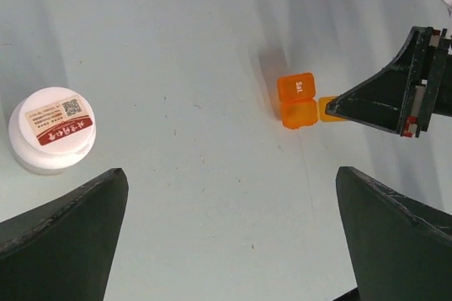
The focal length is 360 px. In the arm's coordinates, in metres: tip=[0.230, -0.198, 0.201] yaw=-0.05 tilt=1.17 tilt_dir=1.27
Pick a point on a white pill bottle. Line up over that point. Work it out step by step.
White pill bottle: at (52, 121)
Going straight down, the gripper lands at: (119, 198)
Offset right in the image ≈ -0.063 m
Offset up in the image ≈ 0.037 m
Image right, in the arm's axes = (cos(yaw), sin(yaw)) = (cos(-0.05), sin(-0.05)) = (0.999, -0.050)
Image up, in the arm's axes = (-sin(yaw), cos(yaw)) = (0.050, 0.999)
Move = offset right * image right + offset up * image up = -0.063 * (0.999, -0.050) + 0.037 * (0.050, 0.999) = (-0.061, 0.040) m
New position = tip + move = (0.230, -0.198) + (-0.061, 0.040) = (0.169, -0.158) m
Distance to move = sqrt((-0.061)^2 + 0.040^2) = 0.073 m
Lined up already (within 0.02 m)? 0.073 >= 0.02, so no
